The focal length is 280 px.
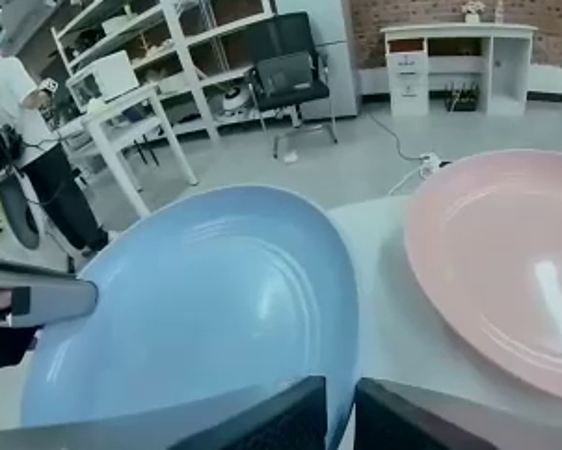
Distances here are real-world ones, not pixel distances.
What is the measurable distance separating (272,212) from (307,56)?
1875 millimetres

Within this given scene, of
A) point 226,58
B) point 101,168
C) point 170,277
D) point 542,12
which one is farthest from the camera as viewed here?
point 101,168

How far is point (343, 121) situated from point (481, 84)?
1.28 m

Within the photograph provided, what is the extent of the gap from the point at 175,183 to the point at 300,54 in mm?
1344

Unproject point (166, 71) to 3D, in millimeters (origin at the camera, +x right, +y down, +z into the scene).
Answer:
(-1364, -1757, 3073)

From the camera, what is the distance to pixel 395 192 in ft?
4.37

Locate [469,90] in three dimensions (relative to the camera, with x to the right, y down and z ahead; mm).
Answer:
(1664, -1285, 2091)

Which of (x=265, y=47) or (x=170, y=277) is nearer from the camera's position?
(x=170, y=277)

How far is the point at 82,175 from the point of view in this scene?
11.140 ft

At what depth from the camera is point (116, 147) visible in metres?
1.53

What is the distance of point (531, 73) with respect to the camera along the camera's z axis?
178.5cm

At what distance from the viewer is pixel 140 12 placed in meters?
2.92

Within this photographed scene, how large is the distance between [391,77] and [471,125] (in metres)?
0.75

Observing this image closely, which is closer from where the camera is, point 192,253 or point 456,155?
point 192,253

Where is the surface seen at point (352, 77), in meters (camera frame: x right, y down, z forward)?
(0.553, -1.240, 2.159)

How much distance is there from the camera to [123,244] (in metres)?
0.20

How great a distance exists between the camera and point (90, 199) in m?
2.79

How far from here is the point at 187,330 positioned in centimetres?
17.1

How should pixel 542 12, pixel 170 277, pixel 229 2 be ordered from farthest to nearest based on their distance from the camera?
pixel 229 2 → pixel 542 12 → pixel 170 277

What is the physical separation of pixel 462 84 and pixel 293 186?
1.93 m

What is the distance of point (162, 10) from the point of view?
2275 mm

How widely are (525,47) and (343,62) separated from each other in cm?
144.0

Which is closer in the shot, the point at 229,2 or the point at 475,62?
the point at 475,62
